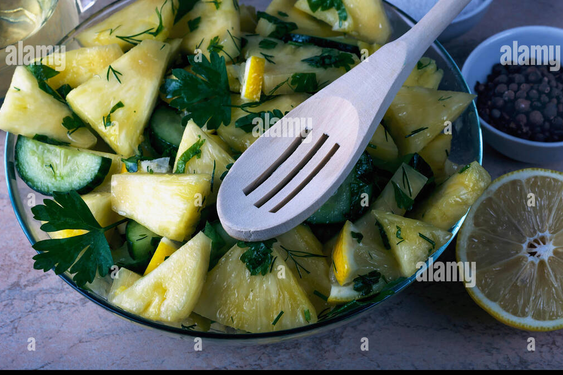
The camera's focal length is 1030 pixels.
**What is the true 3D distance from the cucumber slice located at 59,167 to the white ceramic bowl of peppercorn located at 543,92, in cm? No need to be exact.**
Roughly 22cm.

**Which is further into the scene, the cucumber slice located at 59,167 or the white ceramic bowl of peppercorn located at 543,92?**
My answer is the white ceramic bowl of peppercorn.

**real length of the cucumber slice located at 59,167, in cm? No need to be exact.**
Somewhere around 4cm.

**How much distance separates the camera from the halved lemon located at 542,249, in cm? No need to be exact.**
Estimated at 43cm.

